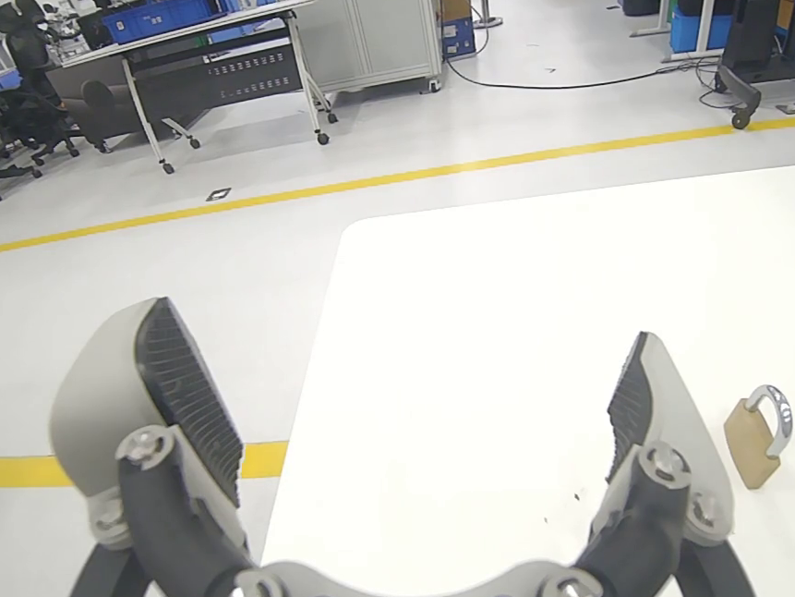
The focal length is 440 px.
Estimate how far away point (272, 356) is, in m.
1.449
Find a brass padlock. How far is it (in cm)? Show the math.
Position in the image: (755, 448)
Edges: (746, 398), (777, 467)
Size in the image = √((777 − 746)² + (467 − 398)²) = 76 px
Real size ≈ 4.1 cm
Distance = focal length × real size / size in the image = 440 × 4.1 / 76 = 23.7 cm
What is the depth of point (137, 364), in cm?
8.8
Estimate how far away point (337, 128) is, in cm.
282.9
